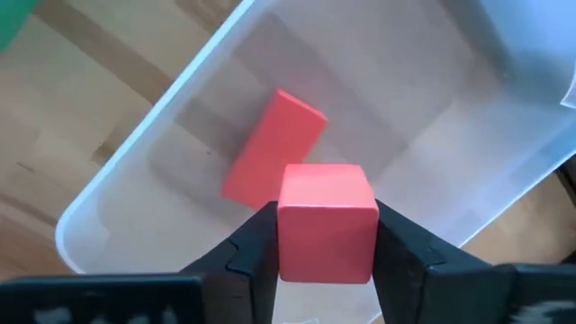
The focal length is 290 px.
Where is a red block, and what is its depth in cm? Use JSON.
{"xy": [327, 203], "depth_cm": 8.3}
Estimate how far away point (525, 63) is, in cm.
14.6
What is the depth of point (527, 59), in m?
0.144
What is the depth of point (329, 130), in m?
0.166
